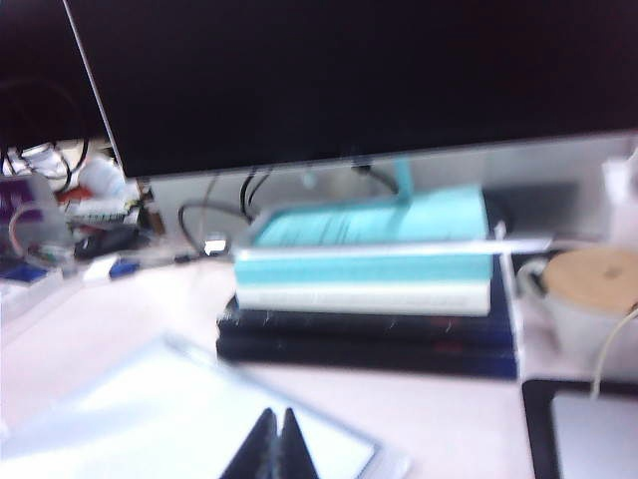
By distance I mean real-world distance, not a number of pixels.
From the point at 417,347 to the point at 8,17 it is 81.6 centimetres.
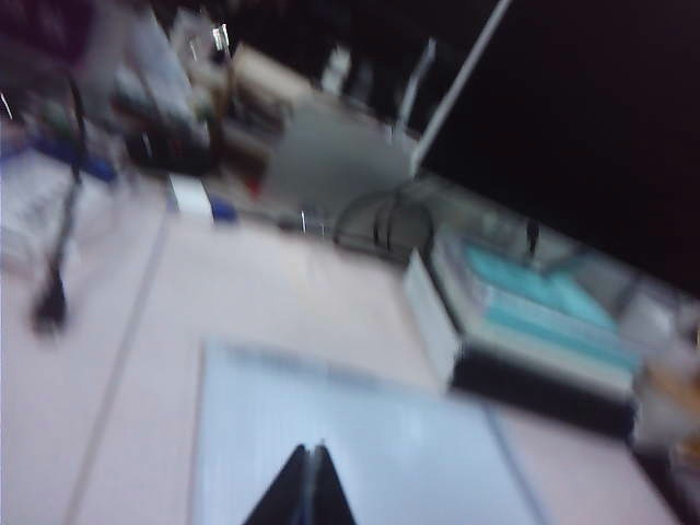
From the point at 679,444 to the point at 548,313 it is 28.2 centimetres.
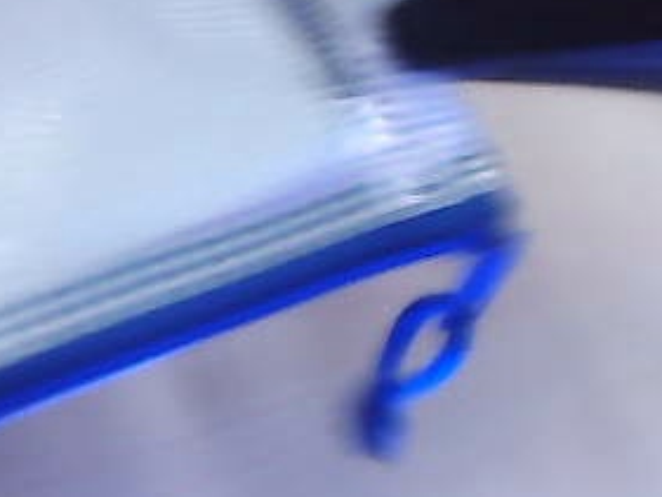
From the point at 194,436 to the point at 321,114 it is 11.4 centimetres.
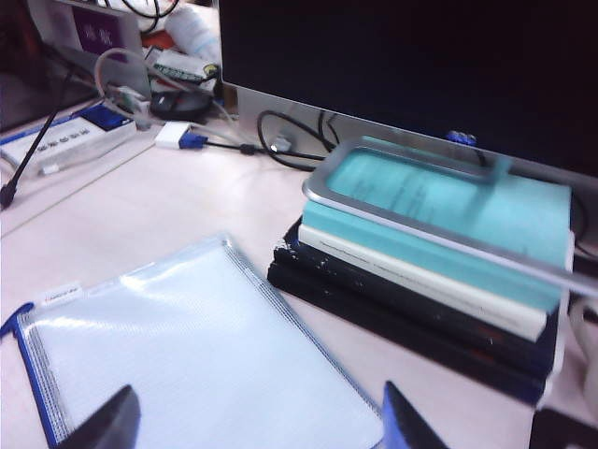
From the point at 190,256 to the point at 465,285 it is 31.1 centimetres.
